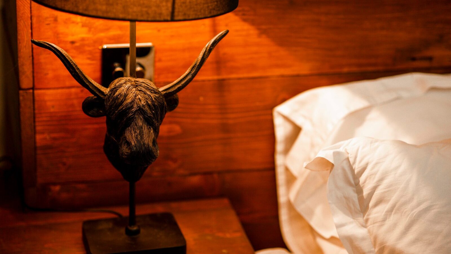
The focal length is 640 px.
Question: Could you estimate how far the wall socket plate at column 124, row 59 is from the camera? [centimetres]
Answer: 107.8

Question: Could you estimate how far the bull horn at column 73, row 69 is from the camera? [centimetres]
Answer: 88.4

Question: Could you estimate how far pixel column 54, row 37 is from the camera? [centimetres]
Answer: 104.8

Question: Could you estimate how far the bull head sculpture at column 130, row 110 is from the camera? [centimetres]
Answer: 86.6

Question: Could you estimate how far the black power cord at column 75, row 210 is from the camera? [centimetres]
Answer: 112.8

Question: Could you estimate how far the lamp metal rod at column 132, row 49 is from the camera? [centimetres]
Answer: 92.9

